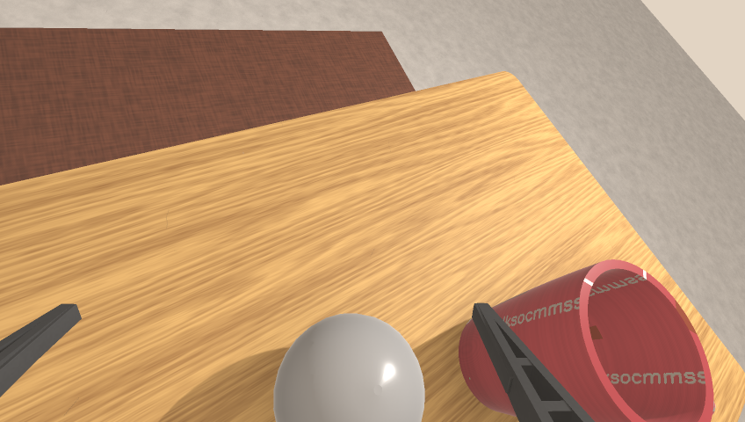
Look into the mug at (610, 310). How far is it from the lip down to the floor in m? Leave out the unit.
0.091
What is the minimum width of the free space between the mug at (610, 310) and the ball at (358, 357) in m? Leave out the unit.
0.046
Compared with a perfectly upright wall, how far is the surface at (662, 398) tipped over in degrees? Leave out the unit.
2
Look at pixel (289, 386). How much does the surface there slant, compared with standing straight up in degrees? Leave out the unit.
26
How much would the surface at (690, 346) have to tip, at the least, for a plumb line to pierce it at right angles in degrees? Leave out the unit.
88
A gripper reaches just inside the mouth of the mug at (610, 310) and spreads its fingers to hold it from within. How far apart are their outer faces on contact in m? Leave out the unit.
0.065
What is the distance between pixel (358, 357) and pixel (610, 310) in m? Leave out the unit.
0.146
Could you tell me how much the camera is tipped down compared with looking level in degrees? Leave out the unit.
56
